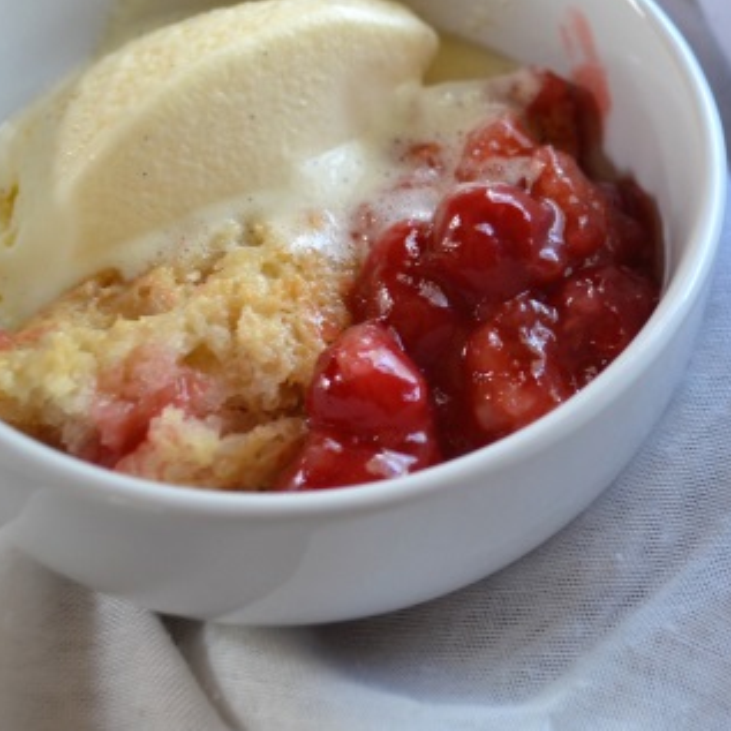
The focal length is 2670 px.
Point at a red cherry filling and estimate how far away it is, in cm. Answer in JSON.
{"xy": [487, 300], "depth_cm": 39.4}
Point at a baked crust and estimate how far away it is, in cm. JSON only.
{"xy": [176, 358], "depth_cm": 38.0}
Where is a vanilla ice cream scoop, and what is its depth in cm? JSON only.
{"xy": [181, 141], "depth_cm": 40.4}
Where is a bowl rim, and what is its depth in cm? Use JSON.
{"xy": [273, 503], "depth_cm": 35.3}
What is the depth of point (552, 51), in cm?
44.6
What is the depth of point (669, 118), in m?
0.42
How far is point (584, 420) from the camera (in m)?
0.37
